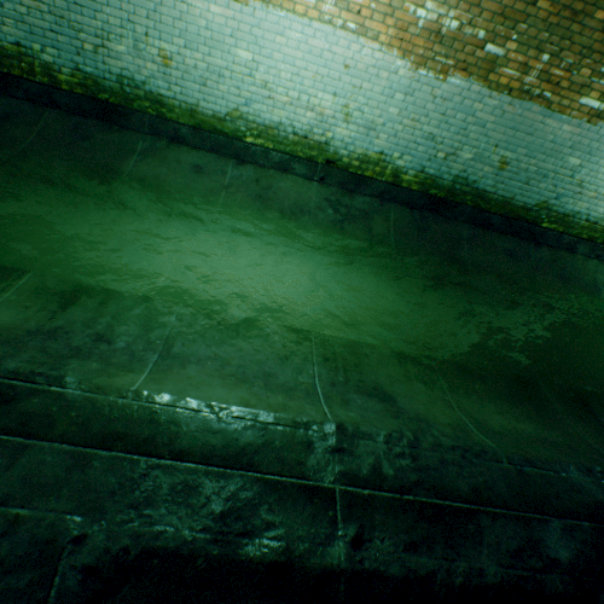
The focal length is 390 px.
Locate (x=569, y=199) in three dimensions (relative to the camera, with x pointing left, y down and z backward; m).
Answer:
(-4.28, -1.63, -6.20)

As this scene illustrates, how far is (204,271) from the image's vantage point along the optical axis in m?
4.18

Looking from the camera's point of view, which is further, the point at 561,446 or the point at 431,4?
the point at 431,4

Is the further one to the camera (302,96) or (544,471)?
(302,96)

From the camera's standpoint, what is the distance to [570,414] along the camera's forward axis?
379 cm

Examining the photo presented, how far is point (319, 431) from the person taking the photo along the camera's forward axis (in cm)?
245

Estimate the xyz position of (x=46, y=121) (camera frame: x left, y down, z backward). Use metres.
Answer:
(3.40, -2.41, -5.10)

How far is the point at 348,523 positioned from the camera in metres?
2.07

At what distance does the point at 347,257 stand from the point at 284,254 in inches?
34.1

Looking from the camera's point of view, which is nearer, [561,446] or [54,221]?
[561,446]

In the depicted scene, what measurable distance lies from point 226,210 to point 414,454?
12.4 ft

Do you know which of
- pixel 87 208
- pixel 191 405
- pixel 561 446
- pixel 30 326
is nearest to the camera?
pixel 191 405

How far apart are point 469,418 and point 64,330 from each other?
10.7 ft

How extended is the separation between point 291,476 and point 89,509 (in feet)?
3.28

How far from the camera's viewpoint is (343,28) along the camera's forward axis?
4772 millimetres

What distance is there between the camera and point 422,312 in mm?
4761

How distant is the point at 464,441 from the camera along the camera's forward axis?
2.78m

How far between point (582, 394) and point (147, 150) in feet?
20.0

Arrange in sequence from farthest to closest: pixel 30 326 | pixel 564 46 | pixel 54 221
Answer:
1. pixel 564 46
2. pixel 54 221
3. pixel 30 326

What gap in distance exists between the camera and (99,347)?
2.77 meters

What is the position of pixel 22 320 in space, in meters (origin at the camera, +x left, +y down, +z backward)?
(2.05, 0.14, -2.81)

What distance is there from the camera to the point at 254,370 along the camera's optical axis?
10.0 feet

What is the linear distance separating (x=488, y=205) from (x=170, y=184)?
16.1 ft
